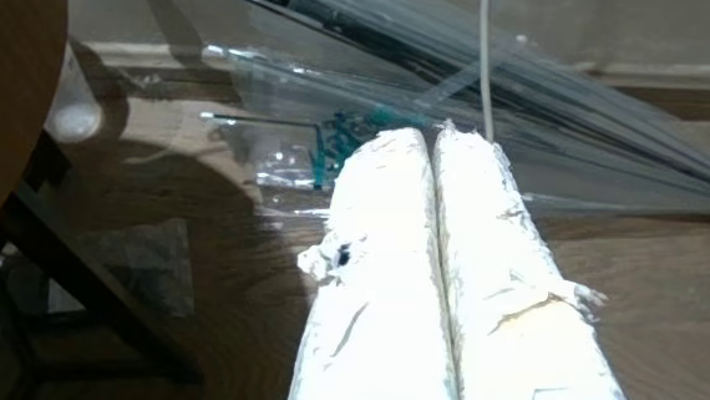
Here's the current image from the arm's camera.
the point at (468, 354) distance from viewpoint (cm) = 8.4
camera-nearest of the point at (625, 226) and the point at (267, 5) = point at (267, 5)
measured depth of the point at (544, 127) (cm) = 71.5
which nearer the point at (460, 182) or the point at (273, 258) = point at (460, 182)
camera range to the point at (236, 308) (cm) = 78.2
